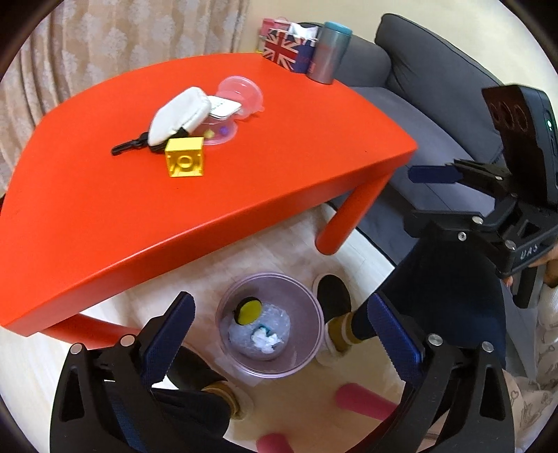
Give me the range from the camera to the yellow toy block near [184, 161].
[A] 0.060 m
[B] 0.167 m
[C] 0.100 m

B

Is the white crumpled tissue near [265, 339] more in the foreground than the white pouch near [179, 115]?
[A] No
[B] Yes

A

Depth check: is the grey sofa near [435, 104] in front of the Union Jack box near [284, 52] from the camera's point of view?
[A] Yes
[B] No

B

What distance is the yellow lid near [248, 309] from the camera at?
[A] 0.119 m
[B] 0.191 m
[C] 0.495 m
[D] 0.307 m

C

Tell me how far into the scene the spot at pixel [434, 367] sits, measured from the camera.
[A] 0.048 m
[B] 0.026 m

A

